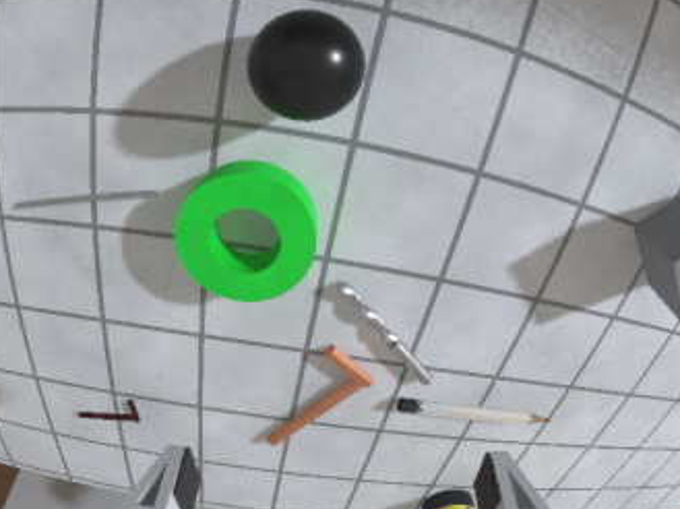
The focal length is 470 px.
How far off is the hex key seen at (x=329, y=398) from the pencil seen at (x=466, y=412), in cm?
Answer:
8.7cm
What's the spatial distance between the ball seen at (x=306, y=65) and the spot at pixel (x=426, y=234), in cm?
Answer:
10.7cm
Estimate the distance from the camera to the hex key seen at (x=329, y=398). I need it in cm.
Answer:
26.5cm
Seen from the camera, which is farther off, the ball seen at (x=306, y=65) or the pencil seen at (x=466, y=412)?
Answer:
The pencil
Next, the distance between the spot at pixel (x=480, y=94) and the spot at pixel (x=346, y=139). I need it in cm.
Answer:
6.2cm
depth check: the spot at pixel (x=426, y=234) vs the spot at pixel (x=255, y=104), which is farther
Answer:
The spot at pixel (x=426, y=234)
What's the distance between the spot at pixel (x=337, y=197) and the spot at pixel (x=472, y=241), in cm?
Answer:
6.9cm
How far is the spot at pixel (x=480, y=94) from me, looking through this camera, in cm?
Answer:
19.1cm
